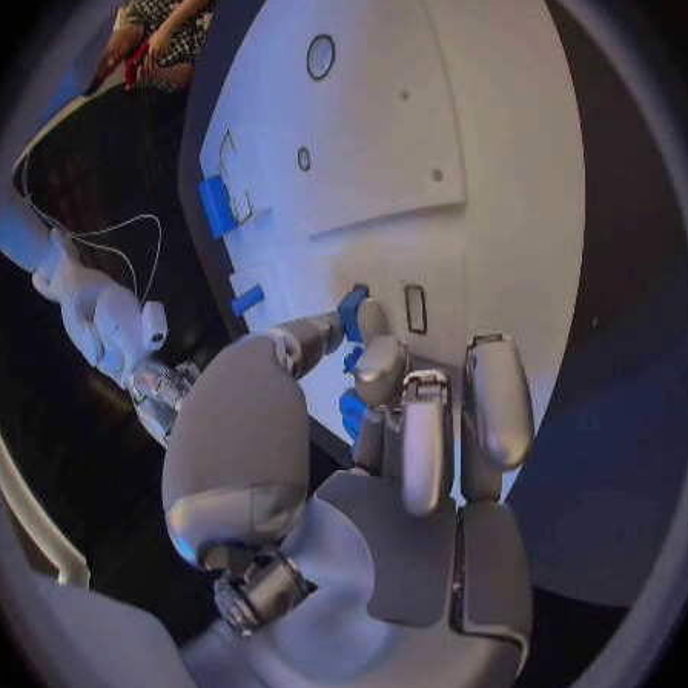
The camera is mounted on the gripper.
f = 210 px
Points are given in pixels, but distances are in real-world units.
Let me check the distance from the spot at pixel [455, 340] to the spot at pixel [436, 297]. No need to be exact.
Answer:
Roughly 21 mm
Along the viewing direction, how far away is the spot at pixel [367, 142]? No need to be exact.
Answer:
Roughly 84 mm
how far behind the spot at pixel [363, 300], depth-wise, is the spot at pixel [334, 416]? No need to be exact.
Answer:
Roughly 160 mm
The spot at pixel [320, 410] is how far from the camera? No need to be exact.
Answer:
Roughly 312 mm
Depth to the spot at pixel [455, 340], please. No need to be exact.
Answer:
Roughly 102 mm
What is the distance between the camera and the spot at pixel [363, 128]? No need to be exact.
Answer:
Roughly 82 mm
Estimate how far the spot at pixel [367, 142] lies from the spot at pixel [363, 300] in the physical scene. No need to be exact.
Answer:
Roughly 71 mm
